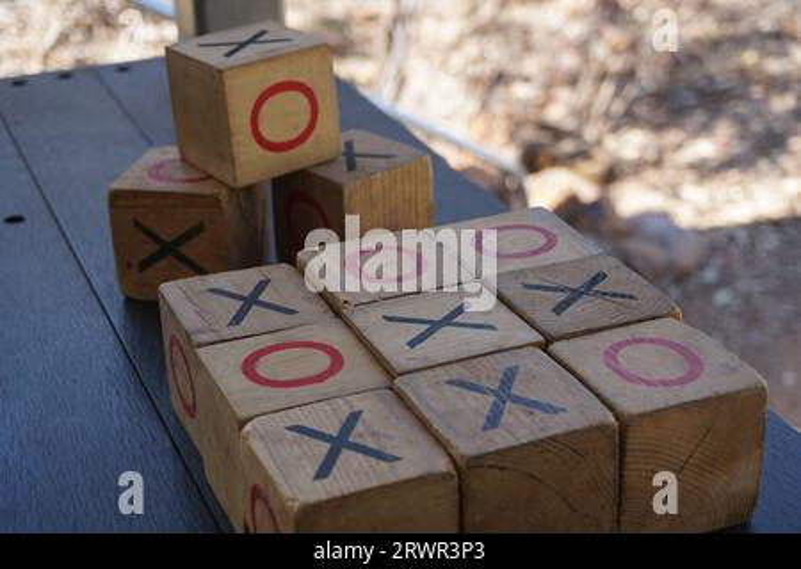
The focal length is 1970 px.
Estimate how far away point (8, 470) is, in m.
1.183
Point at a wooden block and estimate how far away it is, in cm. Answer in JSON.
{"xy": [347, 470], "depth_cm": 100.2}
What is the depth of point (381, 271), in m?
1.211
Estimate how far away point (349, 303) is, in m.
1.169
